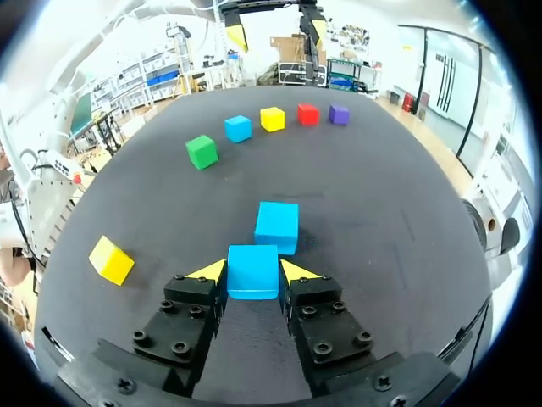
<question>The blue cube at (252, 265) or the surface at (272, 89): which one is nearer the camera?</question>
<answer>The blue cube at (252, 265) is in front.</answer>
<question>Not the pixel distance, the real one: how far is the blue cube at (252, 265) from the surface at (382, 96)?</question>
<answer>Roughly 527.5 centimetres in a straight line.</answer>
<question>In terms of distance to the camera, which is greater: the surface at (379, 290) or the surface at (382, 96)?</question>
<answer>Looks like the surface at (382, 96).</answer>
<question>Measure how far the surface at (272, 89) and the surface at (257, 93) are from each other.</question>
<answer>Best guess: 5.9 centimetres.</answer>
